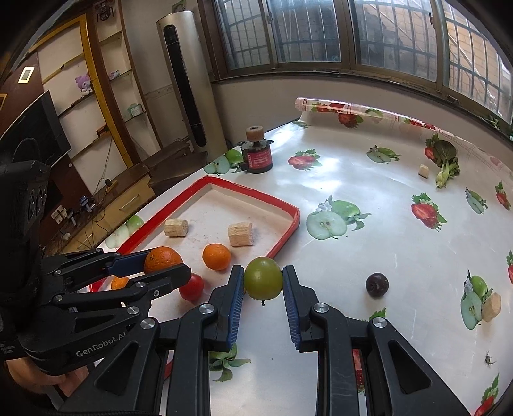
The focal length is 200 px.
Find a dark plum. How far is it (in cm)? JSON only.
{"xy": [377, 284], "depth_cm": 17.5}
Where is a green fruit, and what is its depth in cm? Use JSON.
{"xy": [264, 277], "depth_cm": 10.6}
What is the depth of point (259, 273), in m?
0.107
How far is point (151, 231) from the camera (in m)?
0.297
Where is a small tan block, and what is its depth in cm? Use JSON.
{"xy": [424, 170], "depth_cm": 30.0}
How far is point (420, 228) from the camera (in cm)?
23.1
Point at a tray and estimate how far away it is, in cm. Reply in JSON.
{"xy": [289, 230], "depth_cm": 23.7}
